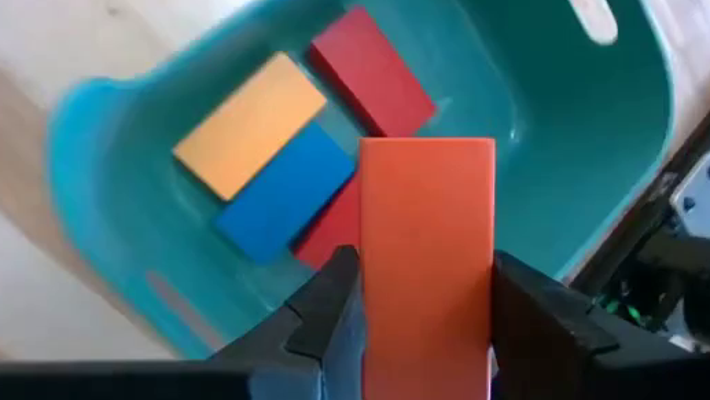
**Question:** does the orange block at (426, 267) sit closer to the lens than pixel (578, 95) does
**Answer:** yes

**Question:** What distance is pixel (574, 142) from the camera at?
**Answer:** 21.8 centimeters

**Question:** Compute the depth of pixel (687, 318) in camera coordinates.
**Answer:** 22.0 centimeters

**Question:** In this image, which is closer: pixel (556, 305) or pixel (642, 221)?
**Answer:** pixel (556, 305)

**Question:** Kindly provide the distance between the orange block at (426, 267) and pixel (556, 305).
**Answer:** 2.7 centimeters

**Question:** I want the one farther from the camera, pixel (88, 264) or pixel (669, 149).
**Answer:** pixel (669, 149)

